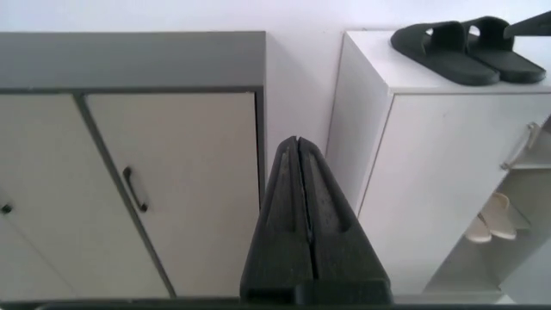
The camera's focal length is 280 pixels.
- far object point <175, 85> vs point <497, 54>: Point <497, 54>.
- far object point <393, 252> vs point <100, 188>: Point <393, 252>.
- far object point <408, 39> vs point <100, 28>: Point <100, 28>.
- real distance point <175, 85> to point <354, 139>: 33.3 centimetres.
